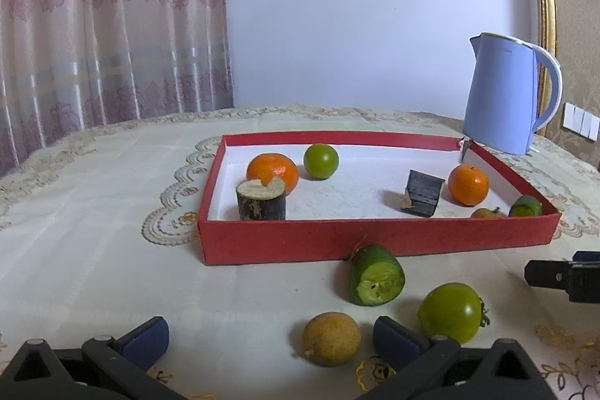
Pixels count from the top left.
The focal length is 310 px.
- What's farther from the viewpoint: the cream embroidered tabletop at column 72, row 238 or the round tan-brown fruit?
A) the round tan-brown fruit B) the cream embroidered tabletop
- B
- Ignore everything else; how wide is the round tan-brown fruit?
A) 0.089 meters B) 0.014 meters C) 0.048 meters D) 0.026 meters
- D
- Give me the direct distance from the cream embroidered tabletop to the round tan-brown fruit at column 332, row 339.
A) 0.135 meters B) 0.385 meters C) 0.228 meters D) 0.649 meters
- C
